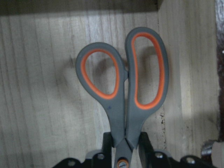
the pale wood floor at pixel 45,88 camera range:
16.3 centimetres.
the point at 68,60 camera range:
16.2 centimetres.
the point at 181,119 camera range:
14.5 centimetres.
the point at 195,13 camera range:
11.9 centimetres.
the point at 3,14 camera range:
15.3 centimetres.
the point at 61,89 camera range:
16.4 centimetres.
